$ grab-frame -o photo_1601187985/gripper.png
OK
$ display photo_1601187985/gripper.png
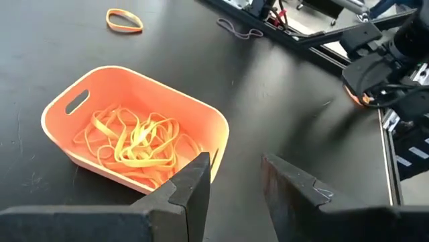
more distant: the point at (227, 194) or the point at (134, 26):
The point at (134, 26)
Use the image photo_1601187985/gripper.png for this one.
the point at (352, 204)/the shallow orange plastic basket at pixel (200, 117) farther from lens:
The shallow orange plastic basket at pixel (200, 117)
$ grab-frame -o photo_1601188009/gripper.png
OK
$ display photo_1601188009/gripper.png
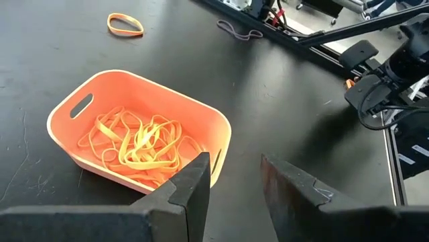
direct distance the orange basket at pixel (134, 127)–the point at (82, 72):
12.9 cm
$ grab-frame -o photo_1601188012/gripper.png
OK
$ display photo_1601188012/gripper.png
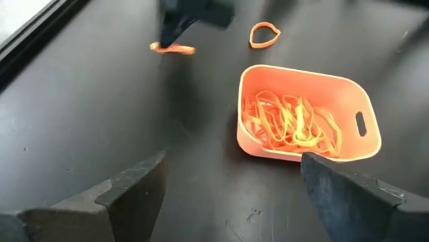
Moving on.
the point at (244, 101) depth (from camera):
27.6 cm
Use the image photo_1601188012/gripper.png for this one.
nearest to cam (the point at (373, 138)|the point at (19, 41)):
The point at (373, 138)
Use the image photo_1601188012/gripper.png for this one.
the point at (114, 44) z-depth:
33.1 cm
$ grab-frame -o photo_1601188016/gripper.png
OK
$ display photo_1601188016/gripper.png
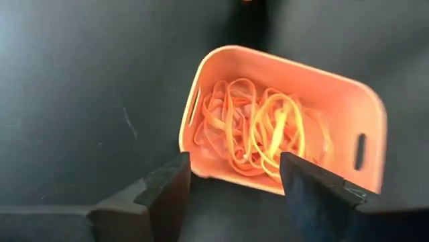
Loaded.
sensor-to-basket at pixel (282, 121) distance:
19.0 cm
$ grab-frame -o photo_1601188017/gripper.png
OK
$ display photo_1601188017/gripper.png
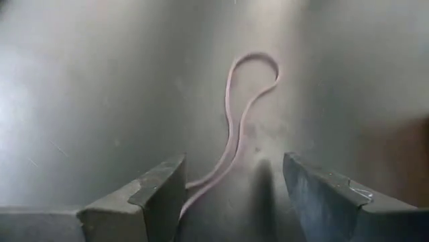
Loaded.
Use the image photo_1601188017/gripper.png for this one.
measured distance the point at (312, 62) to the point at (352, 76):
2.9 cm
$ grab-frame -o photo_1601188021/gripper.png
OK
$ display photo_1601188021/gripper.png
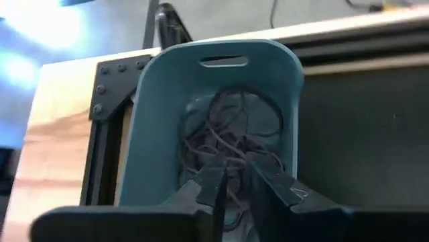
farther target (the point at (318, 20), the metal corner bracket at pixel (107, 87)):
The point at (318, 20)
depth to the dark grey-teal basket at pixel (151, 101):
14.8 cm
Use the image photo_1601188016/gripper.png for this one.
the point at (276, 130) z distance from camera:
18.8 cm
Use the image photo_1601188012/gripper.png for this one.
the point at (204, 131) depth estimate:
27.6 cm
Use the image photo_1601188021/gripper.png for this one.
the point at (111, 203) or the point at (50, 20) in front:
The point at (111, 203)
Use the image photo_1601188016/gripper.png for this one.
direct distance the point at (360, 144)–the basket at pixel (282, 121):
7.0 cm
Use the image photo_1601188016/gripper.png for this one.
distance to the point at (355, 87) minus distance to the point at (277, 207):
-3.2 cm
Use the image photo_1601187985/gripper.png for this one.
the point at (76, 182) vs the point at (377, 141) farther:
The point at (377, 141)
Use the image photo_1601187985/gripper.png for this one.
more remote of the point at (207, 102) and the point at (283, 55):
The point at (283, 55)
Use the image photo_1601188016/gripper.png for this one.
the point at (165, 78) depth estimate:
21.9 cm
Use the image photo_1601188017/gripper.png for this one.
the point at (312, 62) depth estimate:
14.8 cm
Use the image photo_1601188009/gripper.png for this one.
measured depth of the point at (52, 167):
21.0 cm
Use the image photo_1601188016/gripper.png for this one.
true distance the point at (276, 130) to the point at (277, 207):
7.7 cm
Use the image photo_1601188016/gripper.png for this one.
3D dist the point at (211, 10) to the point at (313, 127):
16.6 cm
